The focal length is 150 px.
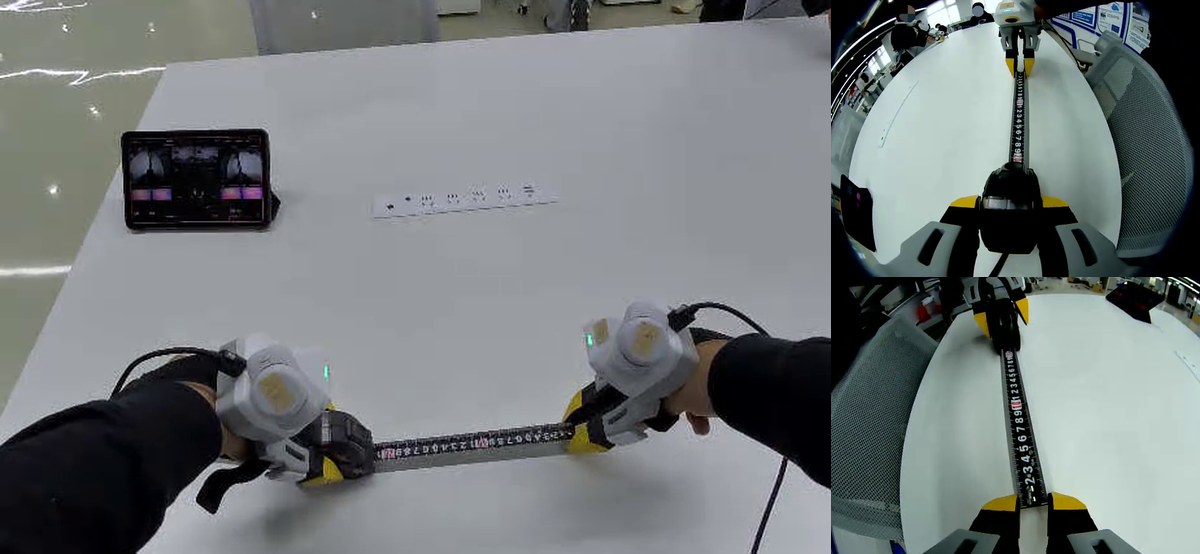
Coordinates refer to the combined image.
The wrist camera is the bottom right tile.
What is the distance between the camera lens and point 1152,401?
0.481ft

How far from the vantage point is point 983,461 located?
15.0 cm

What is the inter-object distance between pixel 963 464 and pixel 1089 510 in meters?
0.132

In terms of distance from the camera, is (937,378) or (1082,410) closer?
(1082,410)

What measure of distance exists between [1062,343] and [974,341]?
0.179m

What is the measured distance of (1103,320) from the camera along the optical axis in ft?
0.904

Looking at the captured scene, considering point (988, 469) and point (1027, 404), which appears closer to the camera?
point (988, 469)

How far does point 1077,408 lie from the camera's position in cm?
16.2

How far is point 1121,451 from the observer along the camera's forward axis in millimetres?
127

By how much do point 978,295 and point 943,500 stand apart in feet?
0.958

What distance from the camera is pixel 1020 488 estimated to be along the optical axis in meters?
0.115

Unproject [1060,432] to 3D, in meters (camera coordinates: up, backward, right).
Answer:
(-0.017, -0.151, 0.046)

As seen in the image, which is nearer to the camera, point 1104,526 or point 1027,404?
point 1104,526

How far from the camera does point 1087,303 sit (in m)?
0.355

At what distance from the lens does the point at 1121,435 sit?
13.5 centimetres

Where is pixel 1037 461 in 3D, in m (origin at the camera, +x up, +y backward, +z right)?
(-0.040, -0.129, 0.019)

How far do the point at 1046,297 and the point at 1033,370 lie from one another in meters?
0.406

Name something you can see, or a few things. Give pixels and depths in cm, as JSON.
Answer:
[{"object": "blade", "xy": [1019, 430], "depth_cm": 14.8}]
